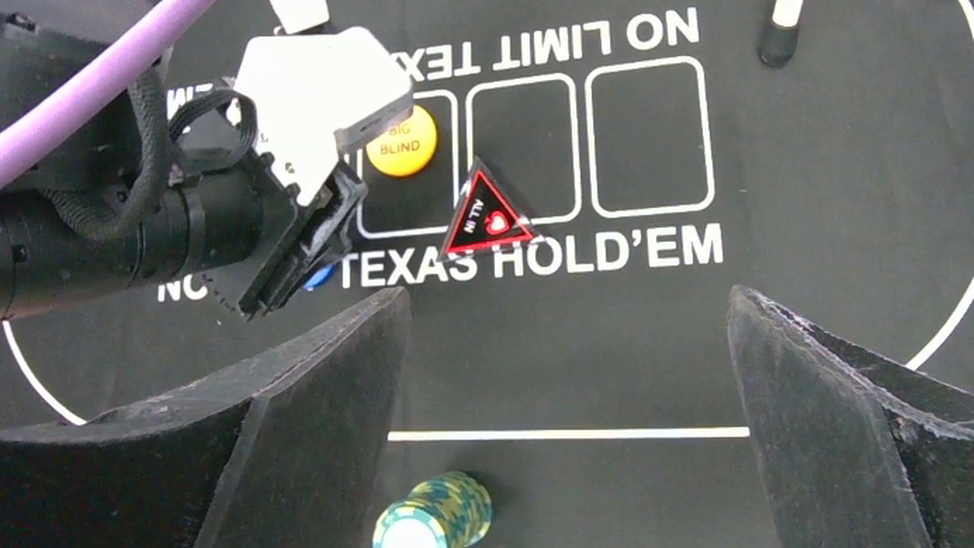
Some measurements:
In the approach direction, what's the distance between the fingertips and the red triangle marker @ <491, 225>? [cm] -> Approx. 17.5 cm.
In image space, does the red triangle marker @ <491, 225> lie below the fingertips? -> No.
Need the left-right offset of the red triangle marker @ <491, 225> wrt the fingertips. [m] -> Left by 0.046 m.
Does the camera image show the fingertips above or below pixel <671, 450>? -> Above.
